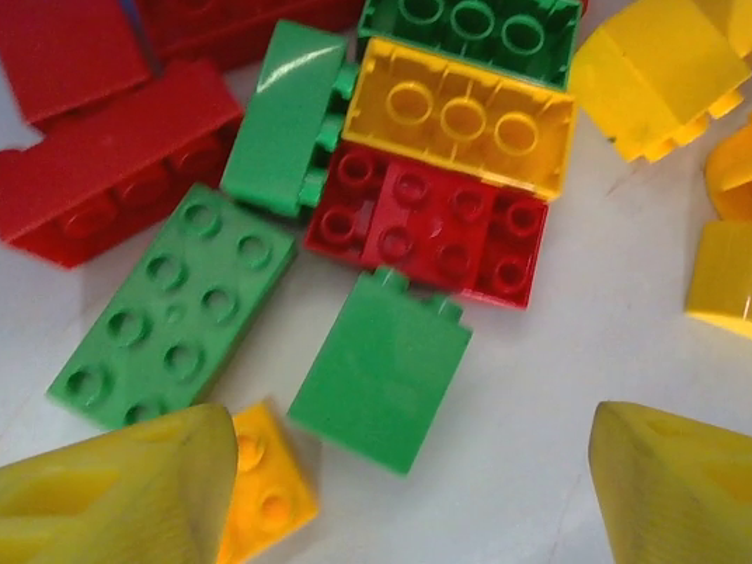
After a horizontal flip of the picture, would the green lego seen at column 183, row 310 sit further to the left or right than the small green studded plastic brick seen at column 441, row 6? right
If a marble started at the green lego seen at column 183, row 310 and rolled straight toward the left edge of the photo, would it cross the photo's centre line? no
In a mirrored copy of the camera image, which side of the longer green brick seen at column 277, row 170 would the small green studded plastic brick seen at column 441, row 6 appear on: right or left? left
